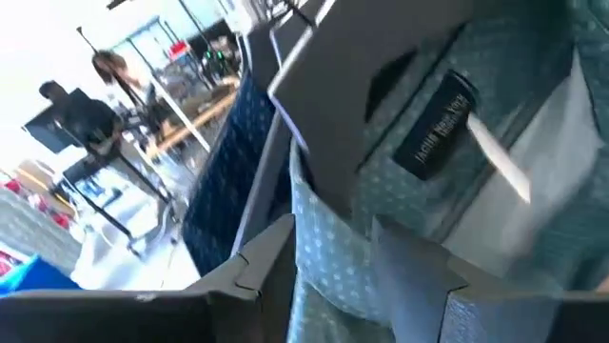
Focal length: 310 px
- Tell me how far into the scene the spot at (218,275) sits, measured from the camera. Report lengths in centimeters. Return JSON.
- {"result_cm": 6.4}
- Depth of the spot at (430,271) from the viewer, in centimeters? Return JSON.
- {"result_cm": 6.8}
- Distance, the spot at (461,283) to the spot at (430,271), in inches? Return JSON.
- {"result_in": 0.3}
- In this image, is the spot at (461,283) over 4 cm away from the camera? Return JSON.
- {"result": true}
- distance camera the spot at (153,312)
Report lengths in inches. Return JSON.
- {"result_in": 1.4}
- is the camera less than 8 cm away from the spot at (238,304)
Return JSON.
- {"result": true}
